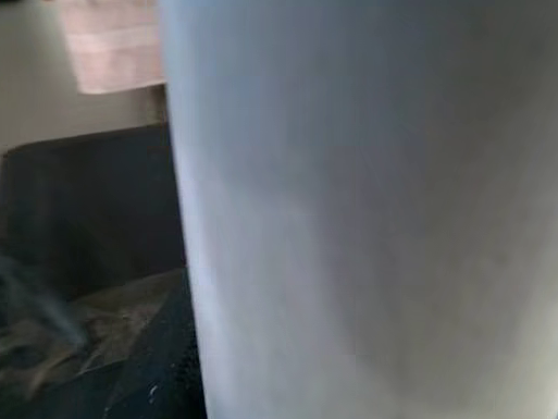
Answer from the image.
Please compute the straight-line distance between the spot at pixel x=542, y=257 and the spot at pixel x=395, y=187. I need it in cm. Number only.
2.0
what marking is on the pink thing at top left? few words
paler horizontal band
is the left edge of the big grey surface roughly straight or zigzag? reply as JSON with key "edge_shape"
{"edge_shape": "roughly straight"}
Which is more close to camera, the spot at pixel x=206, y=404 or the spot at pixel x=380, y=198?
spot at pixel x=380, y=198
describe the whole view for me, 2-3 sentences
A plain, pale grey surface very close to the camera blocks most of the view from the centre to the right. On the left there is a dark, open container-like shape with unclear brownish and grey stuff in it, and something pink hangs above it at the top. The picture is blurry and fairly dim on the left.
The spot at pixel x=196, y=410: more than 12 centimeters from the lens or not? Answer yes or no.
no
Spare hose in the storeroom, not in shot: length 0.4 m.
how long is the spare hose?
The spare hose is 0.4 m long.
